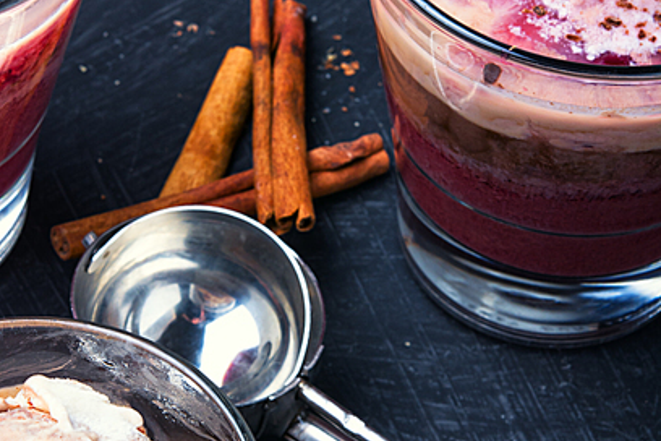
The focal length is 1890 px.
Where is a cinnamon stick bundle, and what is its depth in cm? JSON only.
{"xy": [238, 192], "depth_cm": 45.5}
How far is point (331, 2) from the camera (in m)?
0.49
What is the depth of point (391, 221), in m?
0.46
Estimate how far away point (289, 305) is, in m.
0.43
